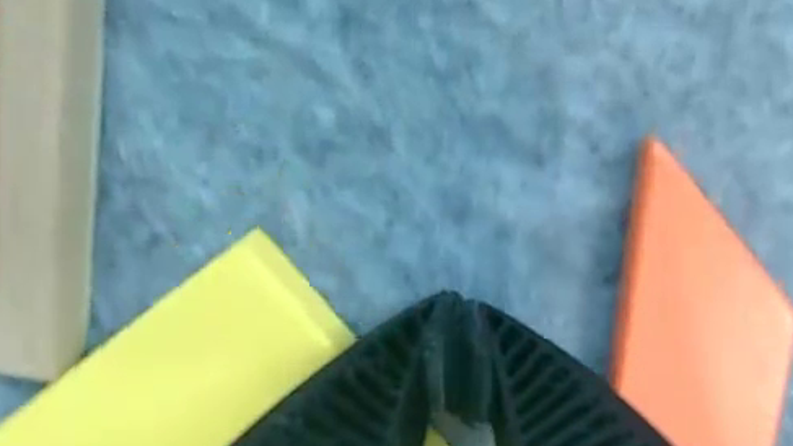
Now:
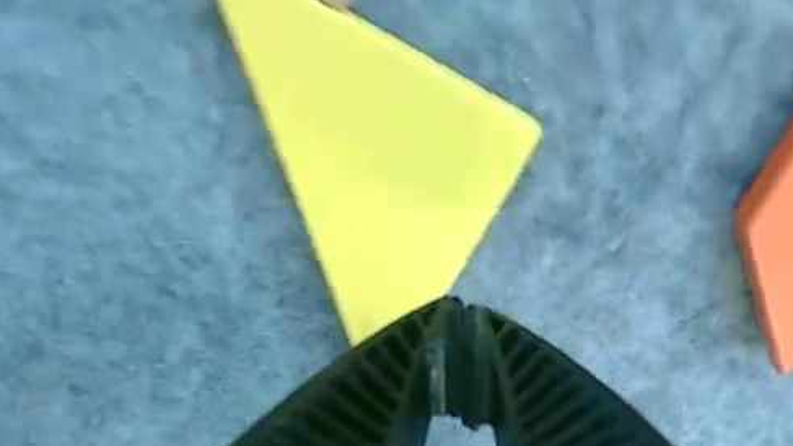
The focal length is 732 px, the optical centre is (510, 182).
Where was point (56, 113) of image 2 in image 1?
out of view
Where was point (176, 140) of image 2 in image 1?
out of view
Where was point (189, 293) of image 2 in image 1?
out of view
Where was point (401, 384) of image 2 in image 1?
on the gripper
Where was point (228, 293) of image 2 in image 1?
out of view
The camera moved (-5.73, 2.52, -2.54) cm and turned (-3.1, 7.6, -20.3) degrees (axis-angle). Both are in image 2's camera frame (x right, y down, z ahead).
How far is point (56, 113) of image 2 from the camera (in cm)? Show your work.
Match in image 1: out of view, so can't triangulate
Depth by eye ≈ 14.1 cm
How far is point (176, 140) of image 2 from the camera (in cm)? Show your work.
Match in image 1: out of view, so can't triangulate
Depth by eye ≈ 14.2 cm
